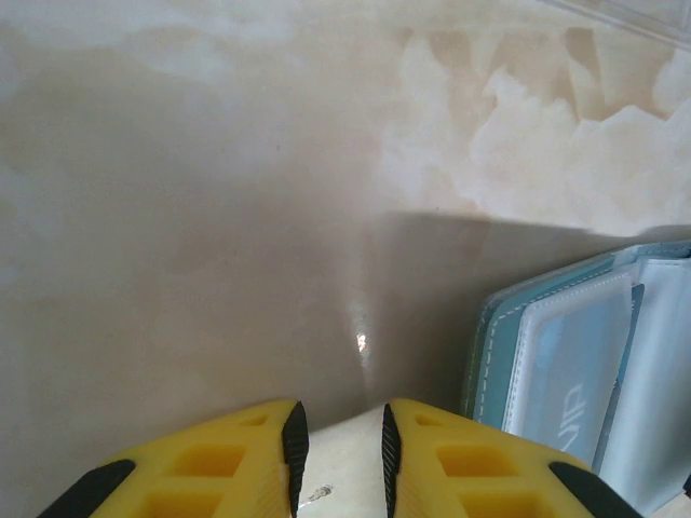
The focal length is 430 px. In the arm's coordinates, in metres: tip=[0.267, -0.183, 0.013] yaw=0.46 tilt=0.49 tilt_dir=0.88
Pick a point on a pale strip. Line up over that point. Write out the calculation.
Pale strip: pixel (329, 488)
Spot straight below the gripper: (337, 412)
Error right in the picture: about -0.001 m
Error up in the picture: about -0.021 m
Picture right, in the arm's axes = (cos(yaw), sin(yaw)) = (cos(0.46), sin(0.46)) = (0.896, 0.444)
Picture up, in the arm's axes = (-sin(yaw), cos(yaw)) = (-0.444, 0.896)
Move = error right * picture right + error up * picture up = -0.001 * (0.896, 0.444) + (-0.021) * (-0.444, 0.896) = (0.008, -0.019) m
Target = tip + move = (0.267, -0.183) + (0.008, -0.019) = (0.275, -0.202) m
Distance to move = sqrt(0.008^2 + (-0.019)^2) = 0.021 m
Lined up before moving (within 0.02 m)? 0.021 >= 0.02, so no
